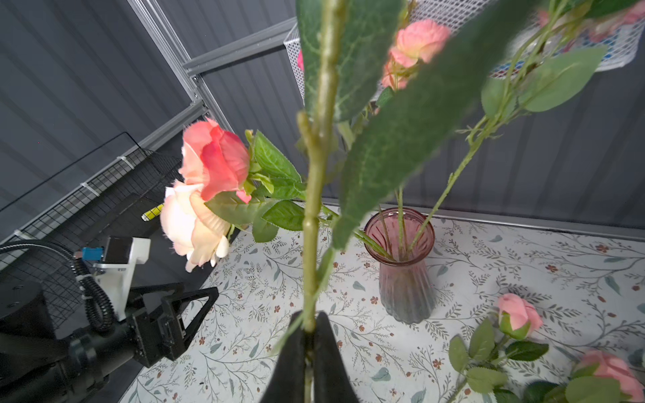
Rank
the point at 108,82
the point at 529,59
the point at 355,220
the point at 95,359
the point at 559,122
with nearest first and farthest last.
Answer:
1. the point at 355,220
2. the point at 529,59
3. the point at 95,359
4. the point at 559,122
5. the point at 108,82

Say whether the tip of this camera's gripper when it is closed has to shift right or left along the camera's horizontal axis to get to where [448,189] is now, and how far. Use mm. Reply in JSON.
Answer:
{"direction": "right", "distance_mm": 176}

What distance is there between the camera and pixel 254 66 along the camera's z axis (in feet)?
1.843

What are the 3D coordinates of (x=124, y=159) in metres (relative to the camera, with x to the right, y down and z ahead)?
(-0.443, -0.084, 0.538)

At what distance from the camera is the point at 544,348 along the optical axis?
341mm

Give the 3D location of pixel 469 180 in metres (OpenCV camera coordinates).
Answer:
(0.366, -0.035, 0.518)

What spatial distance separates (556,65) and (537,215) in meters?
0.458

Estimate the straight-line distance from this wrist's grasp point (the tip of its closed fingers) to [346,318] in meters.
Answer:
0.446

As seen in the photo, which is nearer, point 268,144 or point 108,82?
point 268,144

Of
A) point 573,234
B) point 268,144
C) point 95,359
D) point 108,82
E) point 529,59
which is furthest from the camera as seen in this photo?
point 108,82

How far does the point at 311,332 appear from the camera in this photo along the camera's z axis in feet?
0.260

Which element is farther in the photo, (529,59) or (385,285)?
(385,285)

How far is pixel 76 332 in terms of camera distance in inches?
9.70

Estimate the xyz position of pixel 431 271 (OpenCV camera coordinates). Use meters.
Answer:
(0.263, 0.153, 0.491)

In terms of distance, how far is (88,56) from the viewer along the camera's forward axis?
49.3cm

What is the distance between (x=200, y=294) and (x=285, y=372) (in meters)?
0.297

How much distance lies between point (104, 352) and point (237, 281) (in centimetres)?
41.8

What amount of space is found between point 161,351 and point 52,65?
0.569m

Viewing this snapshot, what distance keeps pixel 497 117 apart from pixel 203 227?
29.9 cm

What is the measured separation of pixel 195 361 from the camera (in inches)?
21.23

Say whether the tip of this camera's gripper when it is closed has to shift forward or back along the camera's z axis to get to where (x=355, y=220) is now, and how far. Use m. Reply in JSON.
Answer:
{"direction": "back", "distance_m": 0.018}

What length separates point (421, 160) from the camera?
0.203ft

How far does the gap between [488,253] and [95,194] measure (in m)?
0.861

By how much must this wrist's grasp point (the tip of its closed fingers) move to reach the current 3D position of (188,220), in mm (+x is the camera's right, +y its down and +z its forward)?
(-107, -30, 107)

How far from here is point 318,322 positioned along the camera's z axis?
8.4 centimetres

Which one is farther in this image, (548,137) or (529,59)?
(548,137)

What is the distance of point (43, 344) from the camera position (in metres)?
0.199
